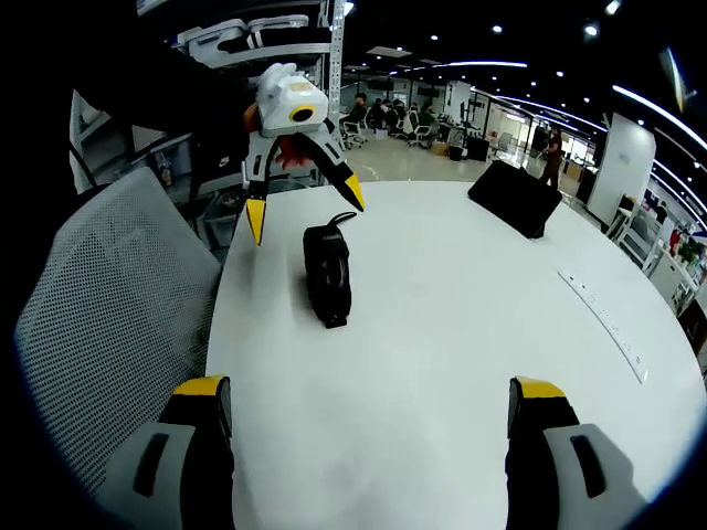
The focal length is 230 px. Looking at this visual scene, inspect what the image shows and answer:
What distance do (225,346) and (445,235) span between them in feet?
1.274

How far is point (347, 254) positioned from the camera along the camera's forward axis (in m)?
0.242

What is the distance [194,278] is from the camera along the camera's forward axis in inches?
10.31

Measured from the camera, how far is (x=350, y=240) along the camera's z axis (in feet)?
1.260

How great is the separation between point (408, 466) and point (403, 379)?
87 mm

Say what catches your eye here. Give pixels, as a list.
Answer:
- grey mesh chair (111,319)

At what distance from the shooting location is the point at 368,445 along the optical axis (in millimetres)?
157

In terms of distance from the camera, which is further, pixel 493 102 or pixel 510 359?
pixel 493 102

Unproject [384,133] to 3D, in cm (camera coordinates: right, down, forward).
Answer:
(51.3, -309.2, 457.6)

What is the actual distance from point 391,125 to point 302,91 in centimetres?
539.4

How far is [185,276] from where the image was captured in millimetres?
241

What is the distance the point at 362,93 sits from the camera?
428.3 centimetres

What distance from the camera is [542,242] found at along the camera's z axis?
426mm

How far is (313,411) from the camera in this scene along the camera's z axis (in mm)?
179

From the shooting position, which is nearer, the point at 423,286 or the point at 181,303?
the point at 181,303

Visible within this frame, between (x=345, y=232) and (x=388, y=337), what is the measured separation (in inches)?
8.56

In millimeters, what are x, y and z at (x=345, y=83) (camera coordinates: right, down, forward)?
(-388, -4349, 4129)

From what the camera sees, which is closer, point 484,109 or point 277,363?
point 277,363
